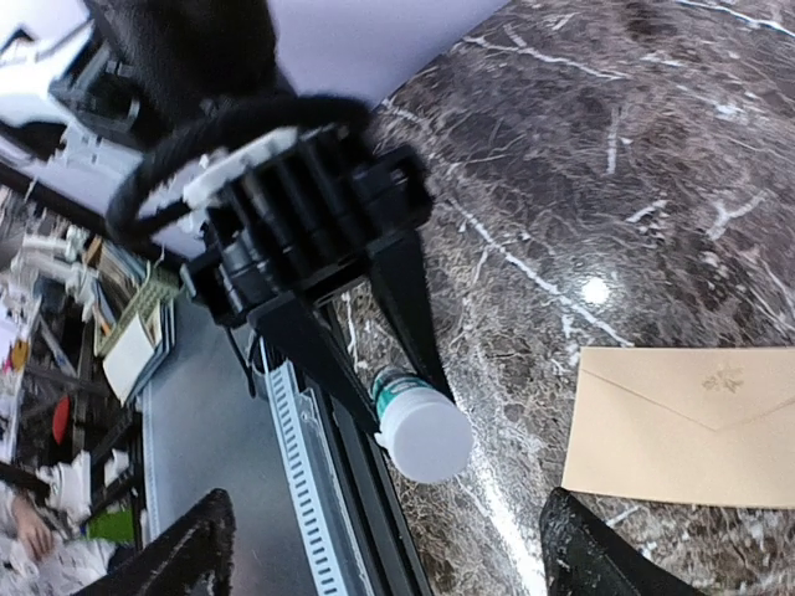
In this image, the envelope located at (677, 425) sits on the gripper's right.
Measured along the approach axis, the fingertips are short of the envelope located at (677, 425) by 12 centimeters.
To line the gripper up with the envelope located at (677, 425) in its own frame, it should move 20 centimeters right and 9 centimeters down.
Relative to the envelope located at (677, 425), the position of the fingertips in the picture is lower.
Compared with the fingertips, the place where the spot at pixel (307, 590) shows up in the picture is lower.
